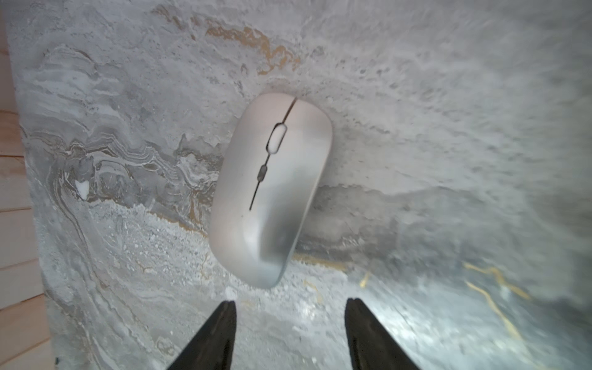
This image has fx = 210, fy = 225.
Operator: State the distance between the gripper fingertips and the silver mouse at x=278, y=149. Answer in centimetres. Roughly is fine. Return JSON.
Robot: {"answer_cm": 7}
